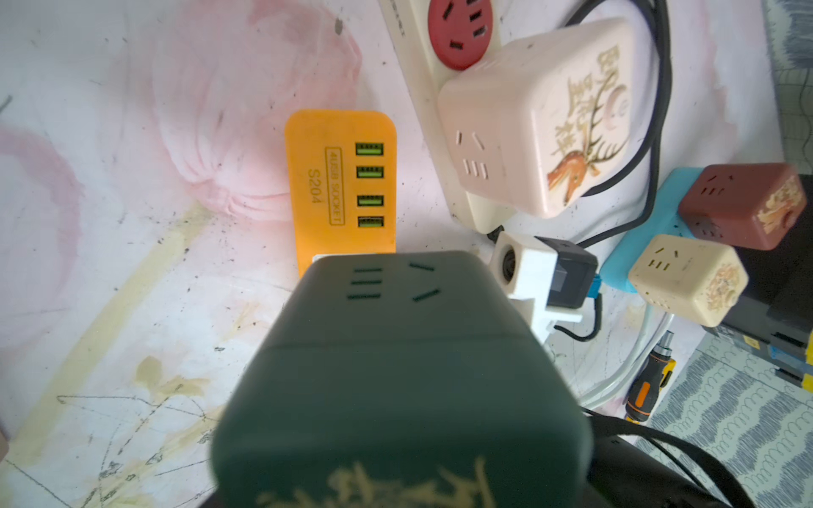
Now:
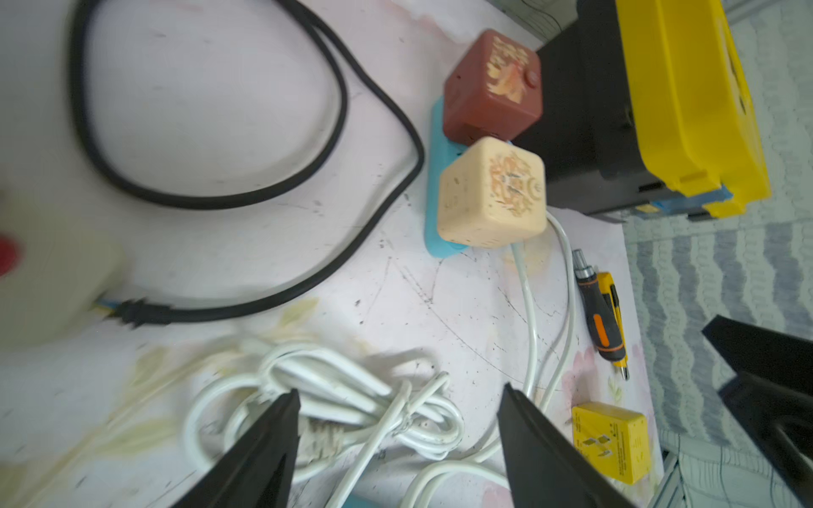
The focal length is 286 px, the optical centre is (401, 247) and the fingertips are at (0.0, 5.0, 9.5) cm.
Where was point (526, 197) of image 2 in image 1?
[722, 301]
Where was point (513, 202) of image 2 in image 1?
[713, 299]
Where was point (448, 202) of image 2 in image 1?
[656, 262]
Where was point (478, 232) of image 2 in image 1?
[670, 299]
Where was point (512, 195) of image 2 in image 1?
[716, 295]
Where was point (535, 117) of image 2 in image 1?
[767, 248]
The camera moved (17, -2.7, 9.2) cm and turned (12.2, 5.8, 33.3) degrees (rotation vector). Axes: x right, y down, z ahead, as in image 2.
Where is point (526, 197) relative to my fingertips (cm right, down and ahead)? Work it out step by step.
In image 1: (722, 301)
Lens distortion: small
Without the rotation = (722, 301) rotated by (-12.2, -5.8, -33.3) degrees = (658, 191)
Parallax in x = 658 - 526 = 132 px
Pixels from centre = 658 - 401 = 257 px
Depth = (focal length * move right - pixels from centre * move ahead) / parallax = (286 * 17 - 257 * 9.2) / 132 = (4862 - 2364.4) / 132 = 2497.6 / 132 = 18.9 cm
Right of the camera ~ 8.3 cm
Down from the camera ~ -3.1 cm
From the fingertips = (right, down, depth) - fingertips = (8.3, -3.1, 18.9) - (0.0, 5.0, 9.5) = (8.3, -8.1, 9.4) cm
Would the fingertips close on that exact spot? no
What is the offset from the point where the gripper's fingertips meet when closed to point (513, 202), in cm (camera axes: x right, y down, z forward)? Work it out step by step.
In image 1: (713, 299)
Lens distortion: small
Without the rotation = (713, 299) rotated by (-12.2, -5.8, -33.3) degrees = (652, 194)
Parallax in x = 652 - 513 = 139 px
Pixels from centre = 652 - 401 = 251 px
Depth = (focal length * move right - pixels from centre * move ahead) / parallax = (286 * 17 - 251 * 9.2) / 139 = (4862 - 2309.2) / 139 = 2552.8 / 139 = 18.4 cm
Right of the camera ~ 7.2 cm
Down from the camera ~ -2.7 cm
From the fingertips = (right, down, depth) - fingertips = (7.2, -2.7, 18.4) - (0.0, 5.0, 9.5) = (7.2, -7.7, 8.9) cm
Would the fingertips close on that exact spot? no
